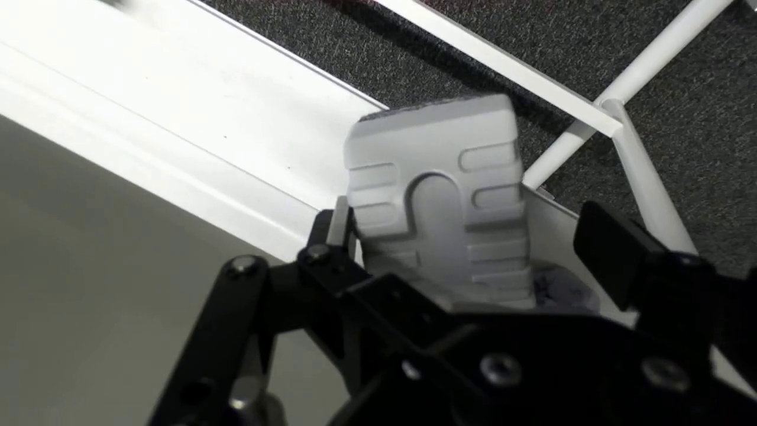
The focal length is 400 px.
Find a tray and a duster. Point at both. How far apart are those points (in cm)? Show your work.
Tray: at (254, 118), depth ≈ 19.3 cm
Duster: at (437, 151), depth ≈ 14.2 cm
Offset in the image plane ≈ 8.2 cm
Depth offset = 19.3 - 14.2 = 5.1 cm
Distance = √(offset in the image plane² + depth offset²) = √(8.2² + 5.1²) = 9.7 cm
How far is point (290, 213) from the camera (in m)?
0.209
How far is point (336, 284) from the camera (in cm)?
11.1
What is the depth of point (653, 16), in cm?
67.6
